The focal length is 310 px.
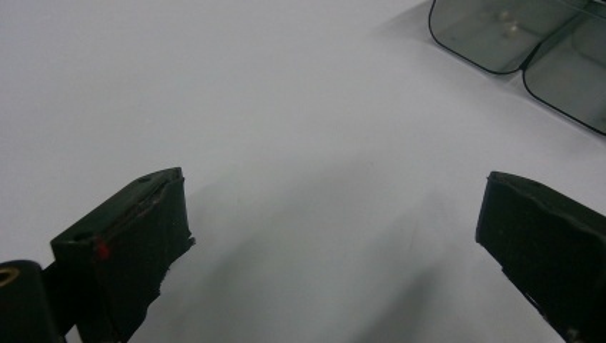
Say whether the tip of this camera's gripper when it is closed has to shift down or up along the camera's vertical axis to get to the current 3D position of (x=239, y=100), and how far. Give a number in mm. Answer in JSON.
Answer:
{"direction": "up", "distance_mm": 44}

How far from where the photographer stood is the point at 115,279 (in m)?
0.060

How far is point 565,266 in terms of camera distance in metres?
0.065

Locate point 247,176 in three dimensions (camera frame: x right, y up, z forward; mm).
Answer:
(-24, -2, 135)

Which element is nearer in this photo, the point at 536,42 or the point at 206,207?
the point at 206,207

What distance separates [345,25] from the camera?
20.1 cm

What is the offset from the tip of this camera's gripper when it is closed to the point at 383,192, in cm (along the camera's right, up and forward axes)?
(2.4, -0.1, 1.8)

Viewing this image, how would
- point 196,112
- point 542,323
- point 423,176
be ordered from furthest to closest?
point 196,112
point 423,176
point 542,323

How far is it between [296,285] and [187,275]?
0.129ft

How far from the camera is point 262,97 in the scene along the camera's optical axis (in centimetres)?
16.2

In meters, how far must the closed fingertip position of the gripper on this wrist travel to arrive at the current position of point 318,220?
0.016

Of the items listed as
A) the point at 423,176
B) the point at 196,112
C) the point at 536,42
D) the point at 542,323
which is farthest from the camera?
the point at 536,42

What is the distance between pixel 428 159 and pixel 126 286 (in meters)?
0.124

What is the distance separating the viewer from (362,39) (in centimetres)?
19.2

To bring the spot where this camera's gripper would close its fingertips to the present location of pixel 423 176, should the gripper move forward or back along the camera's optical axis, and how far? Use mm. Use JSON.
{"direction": "forward", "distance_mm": 22}

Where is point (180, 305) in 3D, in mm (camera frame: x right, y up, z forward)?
(-42, -46, 105)

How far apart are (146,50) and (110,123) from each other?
5.9 centimetres

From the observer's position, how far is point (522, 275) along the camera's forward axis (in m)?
0.076

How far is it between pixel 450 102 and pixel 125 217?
0.157 metres

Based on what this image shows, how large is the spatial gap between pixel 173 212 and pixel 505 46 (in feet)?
0.686

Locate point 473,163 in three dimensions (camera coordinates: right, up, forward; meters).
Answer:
(0.077, 0.004, 0.140)

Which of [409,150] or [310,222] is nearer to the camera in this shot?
[310,222]

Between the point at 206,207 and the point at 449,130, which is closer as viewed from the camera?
the point at 206,207

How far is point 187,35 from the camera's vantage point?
193mm

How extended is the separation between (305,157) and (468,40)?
0.135 metres

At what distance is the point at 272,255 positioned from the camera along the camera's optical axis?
0.379 ft

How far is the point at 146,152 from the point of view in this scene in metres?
0.142
